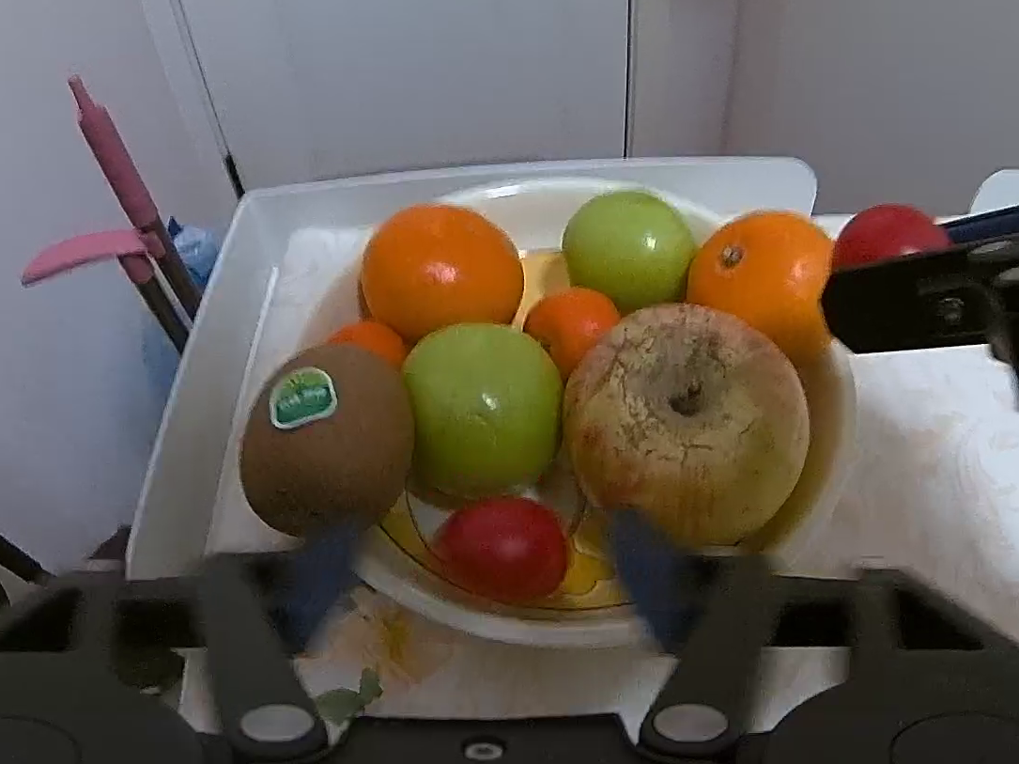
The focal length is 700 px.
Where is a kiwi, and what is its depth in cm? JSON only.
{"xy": [329, 435], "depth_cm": 17.5}
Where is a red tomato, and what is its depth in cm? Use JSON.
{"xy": [501, 550], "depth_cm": 18.6}
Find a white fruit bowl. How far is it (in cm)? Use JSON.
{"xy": [417, 516], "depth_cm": 22.8}
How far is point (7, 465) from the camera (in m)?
0.674
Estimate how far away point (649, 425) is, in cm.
18.1
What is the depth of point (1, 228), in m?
0.681
